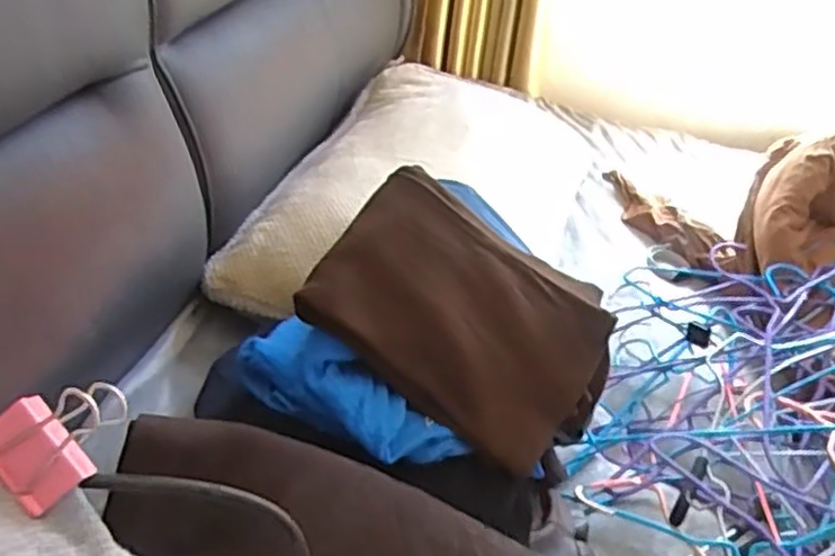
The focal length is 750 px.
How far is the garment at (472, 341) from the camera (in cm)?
70.1
